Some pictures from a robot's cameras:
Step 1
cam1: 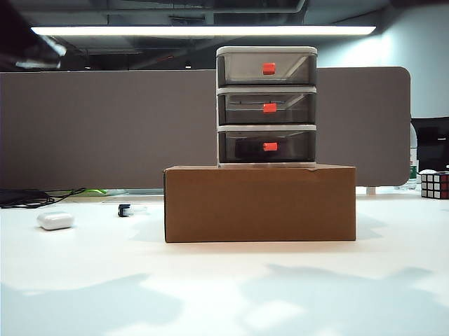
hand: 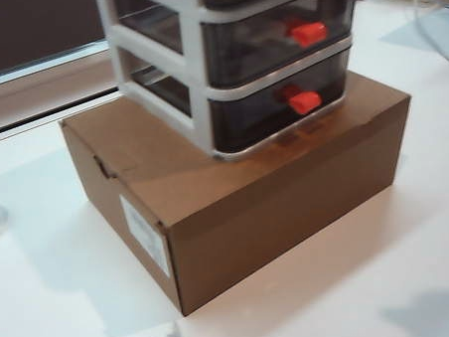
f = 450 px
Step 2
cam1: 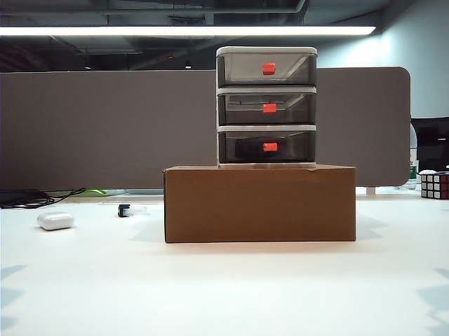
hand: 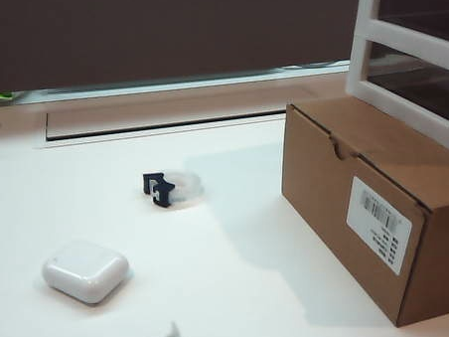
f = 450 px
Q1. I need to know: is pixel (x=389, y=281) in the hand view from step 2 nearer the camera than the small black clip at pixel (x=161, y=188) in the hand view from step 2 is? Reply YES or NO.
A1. YES.

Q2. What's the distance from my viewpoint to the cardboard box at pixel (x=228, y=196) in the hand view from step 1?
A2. 29.0 cm.

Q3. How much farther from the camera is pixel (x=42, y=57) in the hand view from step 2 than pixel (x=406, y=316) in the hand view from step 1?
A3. 31.6 cm.

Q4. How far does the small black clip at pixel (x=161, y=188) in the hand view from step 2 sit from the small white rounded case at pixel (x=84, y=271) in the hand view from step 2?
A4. 11.9 cm.

